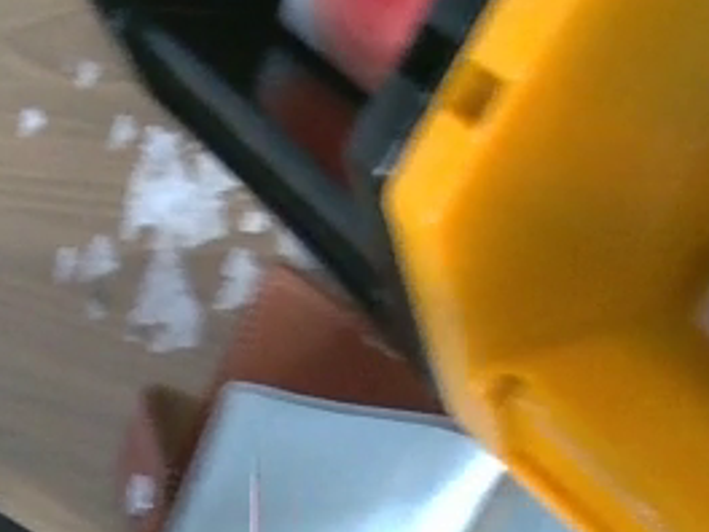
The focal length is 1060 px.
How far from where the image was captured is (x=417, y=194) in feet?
0.44

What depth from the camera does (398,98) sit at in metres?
0.14

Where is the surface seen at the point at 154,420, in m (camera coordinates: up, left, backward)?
(-0.037, 0.049, -0.249)

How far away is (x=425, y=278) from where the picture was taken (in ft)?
0.48

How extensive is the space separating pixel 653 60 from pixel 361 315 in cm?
9.5

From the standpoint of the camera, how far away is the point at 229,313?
27.2 centimetres

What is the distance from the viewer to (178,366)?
285 millimetres

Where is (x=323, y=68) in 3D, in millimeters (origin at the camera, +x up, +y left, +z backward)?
(43, 7, -239)

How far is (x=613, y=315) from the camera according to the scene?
0.574ft

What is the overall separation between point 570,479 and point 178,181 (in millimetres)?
159

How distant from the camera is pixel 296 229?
22.0cm

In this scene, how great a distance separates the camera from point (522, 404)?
165 mm

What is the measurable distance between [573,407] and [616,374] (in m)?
0.01

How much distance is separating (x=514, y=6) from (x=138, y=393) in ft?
0.65

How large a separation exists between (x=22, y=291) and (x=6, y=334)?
1.7 centimetres

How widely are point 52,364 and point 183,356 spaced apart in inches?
2.58

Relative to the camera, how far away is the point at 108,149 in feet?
1.02

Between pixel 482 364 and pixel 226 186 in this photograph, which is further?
pixel 226 186

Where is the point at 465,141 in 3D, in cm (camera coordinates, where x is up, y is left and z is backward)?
(1.5, -1.3, -13.0)

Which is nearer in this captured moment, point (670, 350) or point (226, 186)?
point (670, 350)
